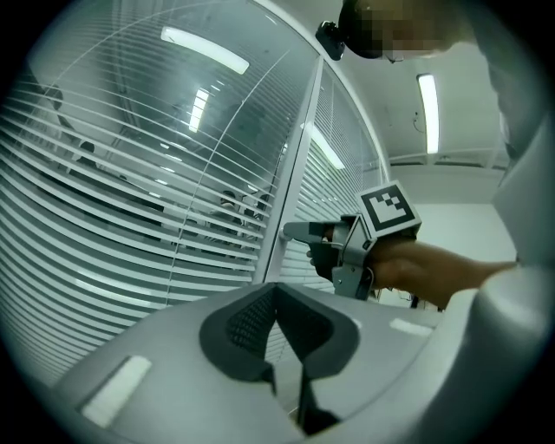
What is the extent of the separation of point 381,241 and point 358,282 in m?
0.055

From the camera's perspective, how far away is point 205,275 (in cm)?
19.2

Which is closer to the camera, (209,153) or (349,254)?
(349,254)

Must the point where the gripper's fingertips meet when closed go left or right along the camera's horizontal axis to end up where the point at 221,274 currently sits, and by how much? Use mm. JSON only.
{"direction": "left", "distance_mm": 107}

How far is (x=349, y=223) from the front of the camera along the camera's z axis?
6.17 inches

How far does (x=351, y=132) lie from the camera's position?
65.7 centimetres

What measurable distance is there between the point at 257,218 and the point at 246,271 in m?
0.109

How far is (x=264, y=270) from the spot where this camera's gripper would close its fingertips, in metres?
0.149

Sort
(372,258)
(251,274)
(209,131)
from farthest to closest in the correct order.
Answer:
(251,274) > (209,131) > (372,258)

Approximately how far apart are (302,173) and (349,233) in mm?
208

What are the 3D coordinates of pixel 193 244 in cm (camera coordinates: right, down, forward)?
(-13.2, 3.8, 18.4)

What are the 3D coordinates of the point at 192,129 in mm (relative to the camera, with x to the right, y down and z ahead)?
(-145, -154, 171)

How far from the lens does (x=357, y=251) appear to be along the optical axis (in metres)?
0.131

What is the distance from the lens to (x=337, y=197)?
1.570 feet

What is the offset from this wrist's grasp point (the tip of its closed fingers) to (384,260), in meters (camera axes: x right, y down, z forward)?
(0.117, -0.007, 0.015)

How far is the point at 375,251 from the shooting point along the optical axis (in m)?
0.130

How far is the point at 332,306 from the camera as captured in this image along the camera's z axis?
63 millimetres

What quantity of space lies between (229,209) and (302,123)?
1.034 ft

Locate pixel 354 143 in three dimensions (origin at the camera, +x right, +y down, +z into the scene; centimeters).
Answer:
(46.6, -47.2, 66.4)

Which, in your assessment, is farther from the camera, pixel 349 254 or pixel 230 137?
pixel 230 137

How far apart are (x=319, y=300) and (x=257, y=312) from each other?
0.135 ft

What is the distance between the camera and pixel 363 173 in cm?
74.1

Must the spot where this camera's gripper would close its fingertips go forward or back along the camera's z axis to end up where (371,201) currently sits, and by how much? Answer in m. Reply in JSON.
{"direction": "forward", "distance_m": 0.028}

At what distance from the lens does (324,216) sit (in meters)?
0.407

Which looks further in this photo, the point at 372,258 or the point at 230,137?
the point at 230,137

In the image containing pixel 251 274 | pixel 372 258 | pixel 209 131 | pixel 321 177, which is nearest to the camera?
pixel 372 258

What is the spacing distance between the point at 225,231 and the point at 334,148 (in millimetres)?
533
